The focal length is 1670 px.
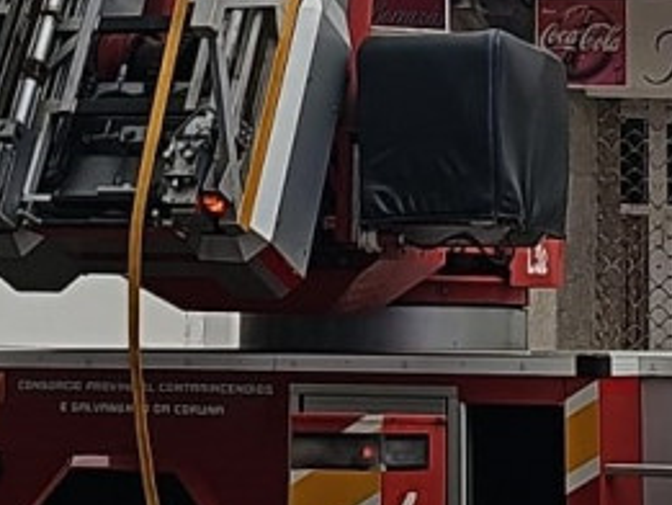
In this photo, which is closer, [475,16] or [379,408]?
[379,408]

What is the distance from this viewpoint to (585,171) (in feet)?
42.0

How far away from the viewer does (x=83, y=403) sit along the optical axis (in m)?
6.19

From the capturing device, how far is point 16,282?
564cm

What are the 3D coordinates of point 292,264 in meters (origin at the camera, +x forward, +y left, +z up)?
(5.40, 0.14, -0.04)

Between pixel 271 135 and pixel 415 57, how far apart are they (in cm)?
70

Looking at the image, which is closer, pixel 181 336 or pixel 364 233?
pixel 364 233

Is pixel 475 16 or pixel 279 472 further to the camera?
pixel 475 16

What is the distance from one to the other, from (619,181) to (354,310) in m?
7.06

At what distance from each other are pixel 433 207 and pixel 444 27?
286 inches

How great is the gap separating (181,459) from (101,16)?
1.54 meters

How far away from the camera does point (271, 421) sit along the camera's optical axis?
5669mm

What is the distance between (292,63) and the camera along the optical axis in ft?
17.5

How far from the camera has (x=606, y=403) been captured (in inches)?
209

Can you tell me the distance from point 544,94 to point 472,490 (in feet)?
4.62

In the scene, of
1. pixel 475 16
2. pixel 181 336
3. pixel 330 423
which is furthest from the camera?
pixel 475 16

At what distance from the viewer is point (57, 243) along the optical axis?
17.7ft

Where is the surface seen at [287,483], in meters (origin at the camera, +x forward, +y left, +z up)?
(5.47, 0.16, -0.75)

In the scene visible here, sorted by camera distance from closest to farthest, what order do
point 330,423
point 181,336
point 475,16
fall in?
point 330,423 < point 181,336 < point 475,16

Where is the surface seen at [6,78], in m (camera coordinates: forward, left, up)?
(5.56, 1.08, 0.57)

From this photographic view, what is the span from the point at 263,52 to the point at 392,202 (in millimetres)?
675

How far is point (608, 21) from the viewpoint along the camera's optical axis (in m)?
12.6

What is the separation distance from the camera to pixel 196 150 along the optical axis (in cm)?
514
